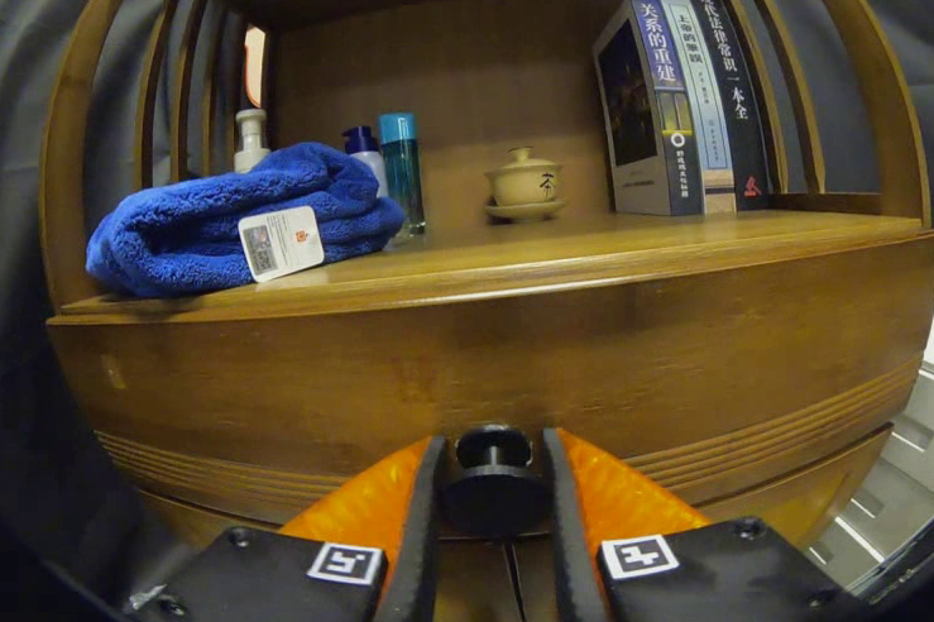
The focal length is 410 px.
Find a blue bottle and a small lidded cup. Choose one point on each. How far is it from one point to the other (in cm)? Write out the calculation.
Blue bottle: at (402, 170), depth: about 40.9 cm
Small lidded cup: at (523, 182), depth: about 41.2 cm
Gap in the image plane: about 12.6 cm
Depth gap = 41.2 - 40.9 = 0.3 cm
Straight-line distance = sqrt(gap in the image plane^2 + depth gap^2) = sqrt(12.6^2 + 0.3^2) = 12.6 cm
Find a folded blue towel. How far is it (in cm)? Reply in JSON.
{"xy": [243, 226], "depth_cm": 17.4}
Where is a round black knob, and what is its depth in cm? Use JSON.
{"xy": [493, 479], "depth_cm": 11.4}
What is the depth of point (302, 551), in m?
0.060
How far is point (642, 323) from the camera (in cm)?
14.9
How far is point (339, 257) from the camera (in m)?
0.238
